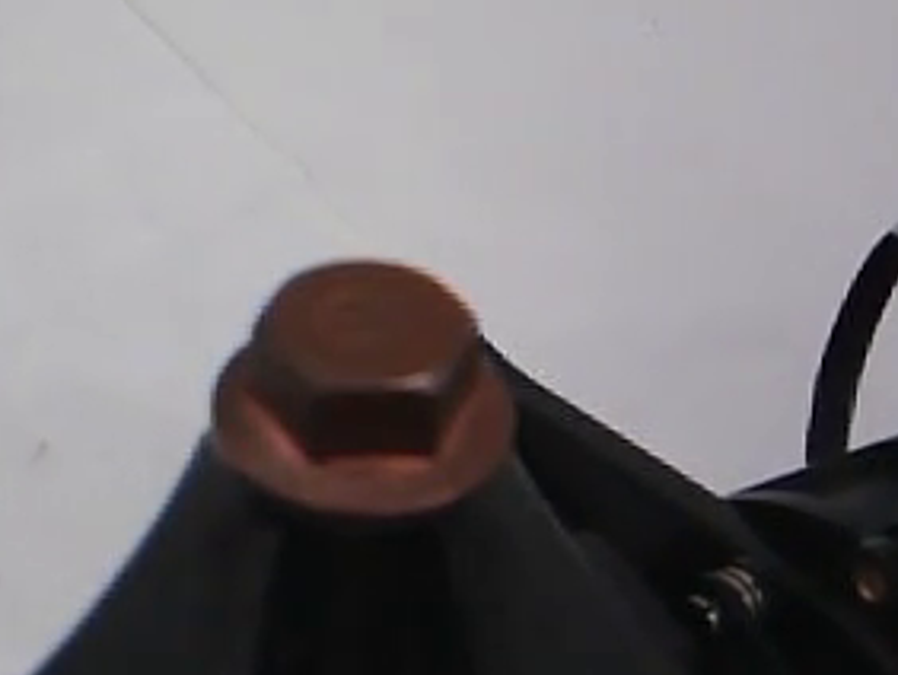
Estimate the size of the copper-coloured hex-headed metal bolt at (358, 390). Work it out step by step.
Real span: about 1.7 cm
Edge pixels: (259, 324), (487, 476)
Span in the image = sqrt((487 - 259)^2 + (476 - 324)^2) = 274 px
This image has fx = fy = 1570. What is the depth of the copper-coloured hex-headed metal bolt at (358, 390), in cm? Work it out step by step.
Depth = focal length * real span / span in the image = 1570 * 1.7 / 274 = 9.7 cm
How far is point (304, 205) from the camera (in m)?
0.792
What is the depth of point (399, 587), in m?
0.098
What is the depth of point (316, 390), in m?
0.096
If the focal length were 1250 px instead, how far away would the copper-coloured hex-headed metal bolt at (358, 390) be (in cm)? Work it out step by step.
Depth = focal length * real span / span in the image = 1250 * 1.7 / 274 = 7.8 cm
